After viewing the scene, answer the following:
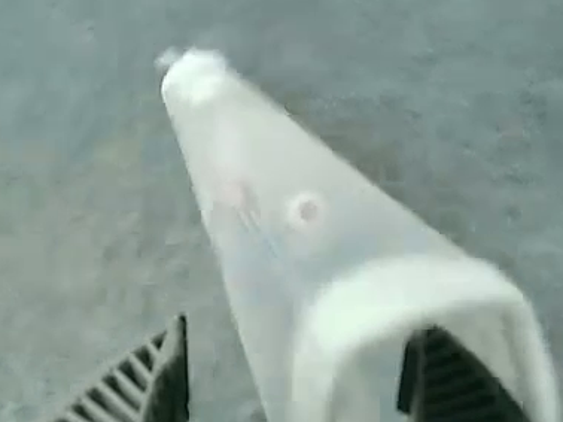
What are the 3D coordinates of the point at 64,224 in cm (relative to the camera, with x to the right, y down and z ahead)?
(-10.0, 0.6, 30.8)

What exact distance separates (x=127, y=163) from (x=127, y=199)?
1.8 cm

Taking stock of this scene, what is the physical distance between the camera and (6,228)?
1.012 ft

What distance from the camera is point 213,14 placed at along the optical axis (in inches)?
13.52

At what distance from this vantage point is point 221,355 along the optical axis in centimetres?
27.8

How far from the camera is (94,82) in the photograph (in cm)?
33.4

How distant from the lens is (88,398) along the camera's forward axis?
104mm

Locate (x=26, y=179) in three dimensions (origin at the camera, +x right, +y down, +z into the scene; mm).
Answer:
(-121, -15, 316)

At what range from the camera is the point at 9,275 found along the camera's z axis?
11.81 inches

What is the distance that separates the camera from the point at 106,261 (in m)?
0.30

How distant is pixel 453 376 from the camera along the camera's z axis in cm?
10.5

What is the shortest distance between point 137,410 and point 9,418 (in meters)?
0.20

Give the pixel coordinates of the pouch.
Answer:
(276, 227)
